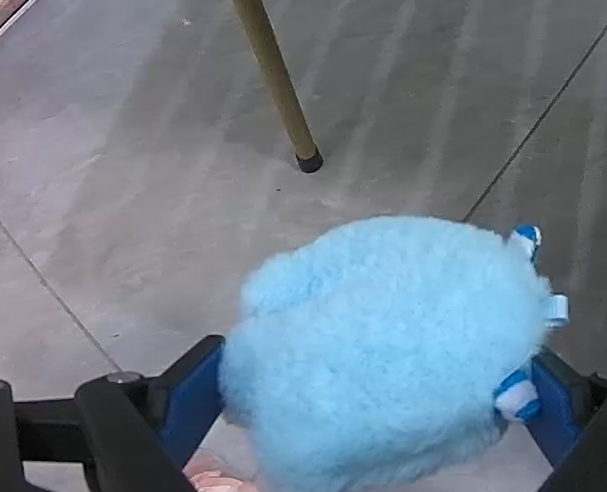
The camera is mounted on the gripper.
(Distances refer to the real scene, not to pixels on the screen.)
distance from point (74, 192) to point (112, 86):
5.7 inches
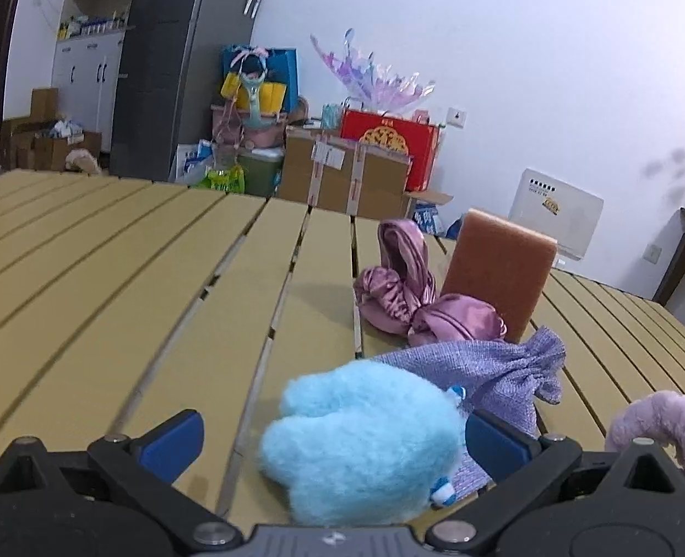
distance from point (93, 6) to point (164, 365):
137.3 inches
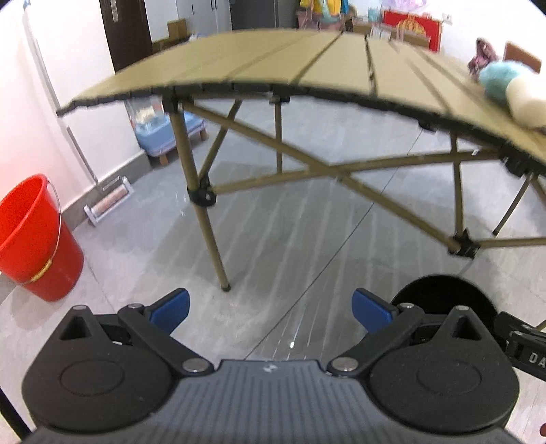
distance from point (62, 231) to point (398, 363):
30.6 inches
